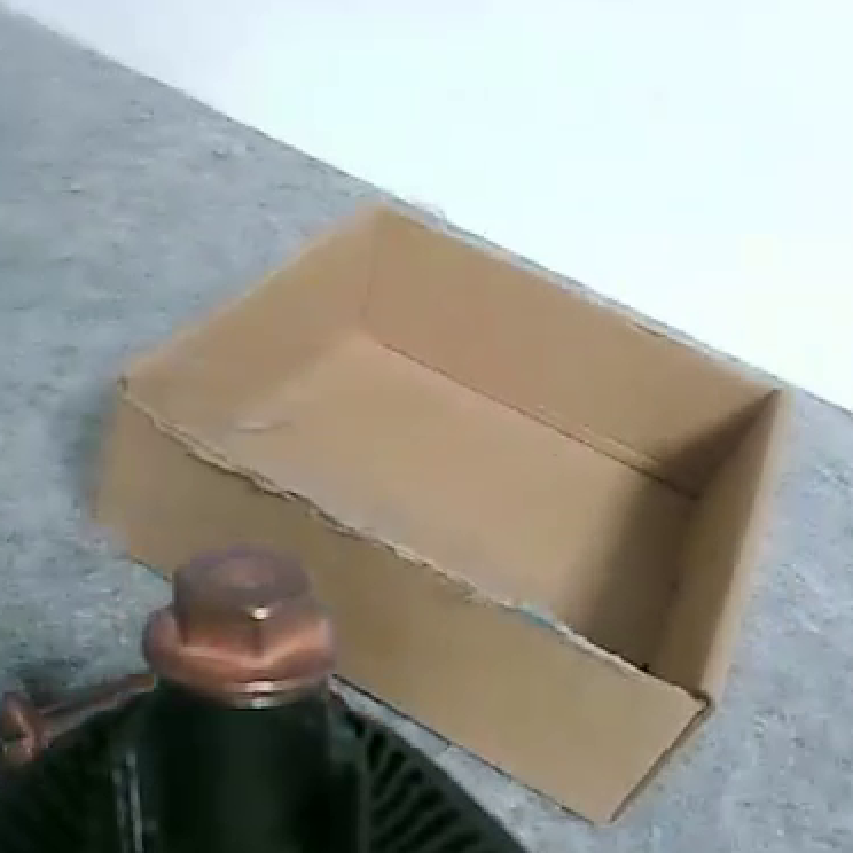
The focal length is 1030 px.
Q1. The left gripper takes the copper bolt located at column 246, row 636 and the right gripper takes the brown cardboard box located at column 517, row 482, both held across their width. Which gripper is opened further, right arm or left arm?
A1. right arm

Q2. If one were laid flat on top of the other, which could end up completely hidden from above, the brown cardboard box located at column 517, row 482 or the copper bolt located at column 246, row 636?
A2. the copper bolt

